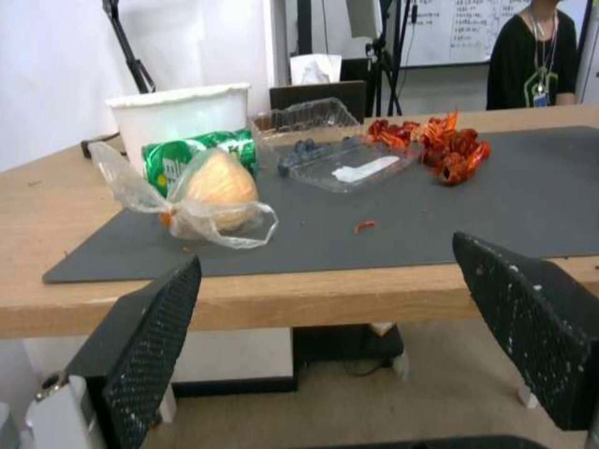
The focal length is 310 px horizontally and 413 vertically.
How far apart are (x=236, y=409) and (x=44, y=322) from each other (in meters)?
0.971

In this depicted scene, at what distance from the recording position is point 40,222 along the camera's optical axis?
0.379m

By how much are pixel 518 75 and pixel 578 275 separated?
192.9 centimetres

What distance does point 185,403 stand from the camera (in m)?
1.144

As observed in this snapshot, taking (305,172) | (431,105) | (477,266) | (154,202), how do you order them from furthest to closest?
1. (431,105)
2. (305,172)
3. (154,202)
4. (477,266)

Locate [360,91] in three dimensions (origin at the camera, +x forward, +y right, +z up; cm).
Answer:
(73.8, 14.9, 24.8)

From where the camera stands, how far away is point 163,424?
3.552ft

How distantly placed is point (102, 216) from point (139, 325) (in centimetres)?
37.3

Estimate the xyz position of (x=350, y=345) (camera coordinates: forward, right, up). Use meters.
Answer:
(1.254, 0.212, -0.364)

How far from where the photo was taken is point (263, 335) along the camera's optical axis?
1.098 meters

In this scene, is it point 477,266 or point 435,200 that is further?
point 435,200

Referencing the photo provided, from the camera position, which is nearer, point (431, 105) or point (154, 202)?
point (154, 202)

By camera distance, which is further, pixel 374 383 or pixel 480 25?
pixel 480 25

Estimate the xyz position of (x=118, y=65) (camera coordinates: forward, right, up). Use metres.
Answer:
(0.821, -0.497, 0.333)

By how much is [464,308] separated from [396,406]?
980 millimetres

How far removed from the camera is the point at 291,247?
284 mm

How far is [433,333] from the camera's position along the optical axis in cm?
135.0

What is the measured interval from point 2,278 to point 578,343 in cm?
39.6

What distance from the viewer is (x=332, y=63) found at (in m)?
0.766

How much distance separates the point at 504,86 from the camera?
172.7 cm

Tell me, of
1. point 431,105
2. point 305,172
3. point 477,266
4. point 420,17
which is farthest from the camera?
point 431,105

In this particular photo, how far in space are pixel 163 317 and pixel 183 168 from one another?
0.332 metres

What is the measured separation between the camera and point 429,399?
109.0 cm
